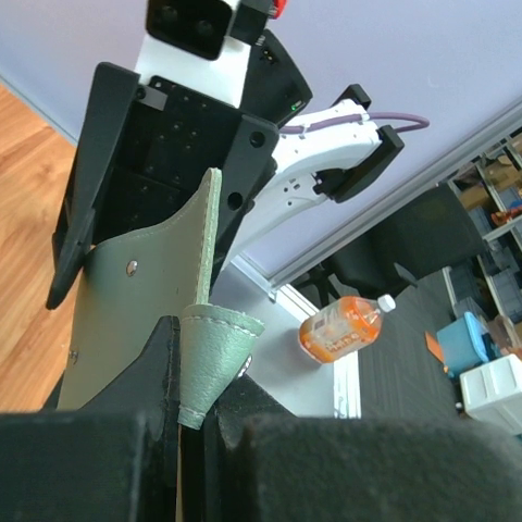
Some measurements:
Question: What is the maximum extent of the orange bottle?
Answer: I'd say 8.2 inches.

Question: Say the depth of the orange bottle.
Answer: I'd say 37.2 inches.

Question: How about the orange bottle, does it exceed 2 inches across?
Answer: yes

